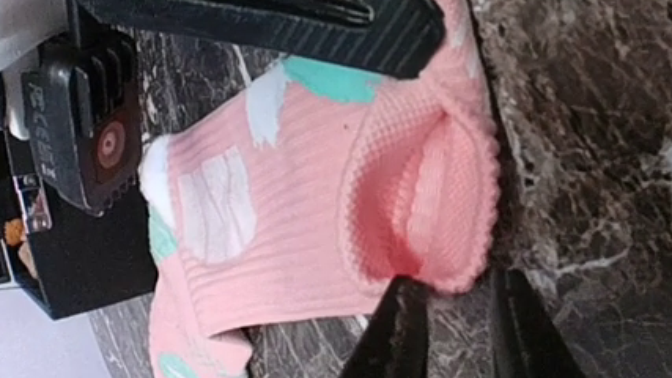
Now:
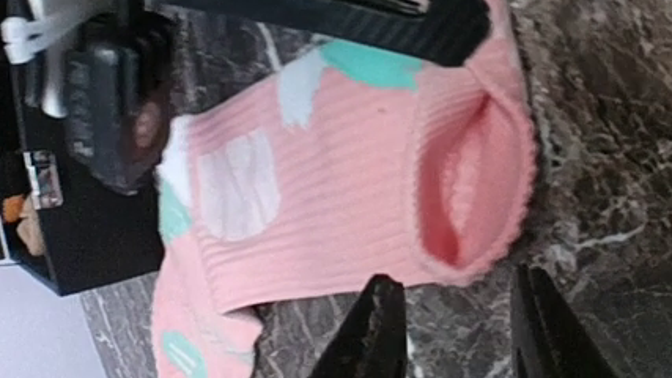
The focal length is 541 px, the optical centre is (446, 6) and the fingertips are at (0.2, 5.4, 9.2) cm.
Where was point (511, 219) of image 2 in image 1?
[475, 250]
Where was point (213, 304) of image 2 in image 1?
[199, 328]
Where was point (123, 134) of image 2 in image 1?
[84, 156]
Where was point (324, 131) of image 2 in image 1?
[292, 149]
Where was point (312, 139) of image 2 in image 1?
[281, 157]
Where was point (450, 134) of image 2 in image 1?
[405, 152]
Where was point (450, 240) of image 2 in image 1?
[412, 267]
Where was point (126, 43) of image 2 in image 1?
[81, 63]
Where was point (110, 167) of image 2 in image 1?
[73, 189]
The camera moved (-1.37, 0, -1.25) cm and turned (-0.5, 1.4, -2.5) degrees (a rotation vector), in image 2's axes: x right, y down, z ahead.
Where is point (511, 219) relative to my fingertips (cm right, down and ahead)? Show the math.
Same point in image 1: (475, 250)
Lens distortion: large, but it mostly cancels out here
Without the rotation = (475, 250) rotated by (0.5, -1.4, 2.5) degrees = (451, 245)
Parallax in x = 451 - 511 = -60 px
Pixels from centre = 451 - 446 = 5 px
Depth = (focal length * move right - pixels from centre * move ahead) / parallax = (541 * (-1.37) - 5 * (-1.25)) / (-60) = (-741.17 - (-6.25)) / (-60) = -734.92 / (-60) = 12.2 cm
Right of the camera: about 1.5 cm
Down from the camera: about 5.1 cm
Offset = (right, down, depth) - fingertips = (1.5, 5.1, 12.2) - (0.2, 5.4, 9.2) = (1.3, -0.3, 3.0) cm
Would closing now pinch that exact spot? no
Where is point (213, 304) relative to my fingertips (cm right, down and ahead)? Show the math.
Same point in image 1: (199, 328)
Lens distortion: too large to triangulate
Depth by eye: about 20.0 cm
Right of the camera: about -10.4 cm
Down from the camera: about 13.3 cm
Offset = (right, down, depth) - fingertips = (-10.4, 13.3, 20.0) - (0.2, 5.4, 9.2) = (-10.6, 7.9, 10.8) cm
Would closing now pinch that exact spot? no
